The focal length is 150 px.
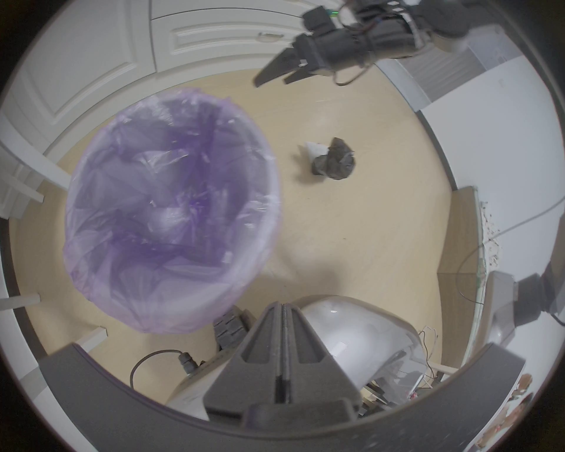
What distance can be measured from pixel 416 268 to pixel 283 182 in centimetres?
80.5

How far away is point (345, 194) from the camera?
500 millimetres

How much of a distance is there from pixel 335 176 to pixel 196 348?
1.813 ft

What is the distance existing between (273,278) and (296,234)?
0.431 feet

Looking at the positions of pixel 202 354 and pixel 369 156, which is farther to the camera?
pixel 369 156

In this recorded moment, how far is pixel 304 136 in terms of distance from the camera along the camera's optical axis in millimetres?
471

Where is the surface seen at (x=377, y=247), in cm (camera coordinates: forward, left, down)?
(52.9, -36.8, 8.0)

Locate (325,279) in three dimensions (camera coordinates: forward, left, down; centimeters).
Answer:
(43.2, -13.0, 15.6)

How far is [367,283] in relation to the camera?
0.493 m

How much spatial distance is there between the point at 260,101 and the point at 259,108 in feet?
0.128

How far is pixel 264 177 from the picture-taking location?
5.43 inches

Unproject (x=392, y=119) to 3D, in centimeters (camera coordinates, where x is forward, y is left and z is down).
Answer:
(78.1, -76.8, -74.8)

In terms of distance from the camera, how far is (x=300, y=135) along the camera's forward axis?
0.465 m

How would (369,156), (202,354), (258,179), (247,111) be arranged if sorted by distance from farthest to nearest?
1. (369,156)
2. (247,111)
3. (202,354)
4. (258,179)

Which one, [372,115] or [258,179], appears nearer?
[258,179]

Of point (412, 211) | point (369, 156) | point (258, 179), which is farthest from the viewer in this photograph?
point (412, 211)

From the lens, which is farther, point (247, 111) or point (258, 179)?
point (247, 111)

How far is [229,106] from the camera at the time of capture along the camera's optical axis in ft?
0.431

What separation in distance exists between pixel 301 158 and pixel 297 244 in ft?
0.866

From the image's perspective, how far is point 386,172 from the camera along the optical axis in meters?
0.622

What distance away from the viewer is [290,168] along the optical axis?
43.2 cm

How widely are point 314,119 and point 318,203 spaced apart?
13.49 inches

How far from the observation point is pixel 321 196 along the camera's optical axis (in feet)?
1.507
